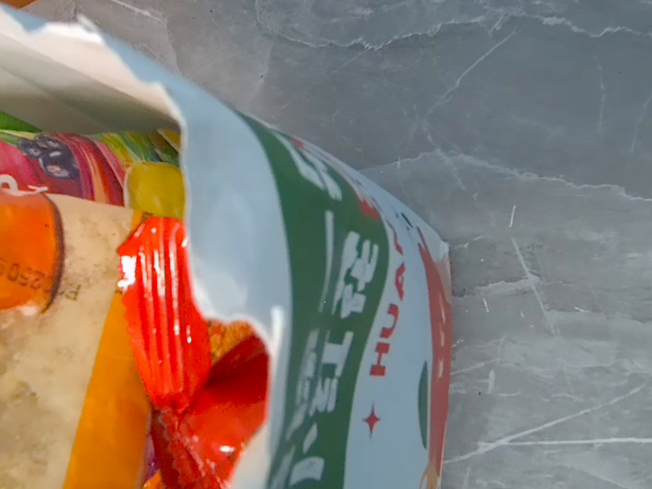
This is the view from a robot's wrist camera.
[request] What's the depth of the point at 356,354 in this frame?
[reply] 0.107 meters.
[request] How far does the camera sit from the point at 649,46?
[reply] 0.309 meters.
[request] Which would the camera see as farther away: the point at 107,466 or the point at 596,233?
[reply] The point at 596,233.
[request] i need the depth for the point at 629,150
[reply] 0.299 meters.
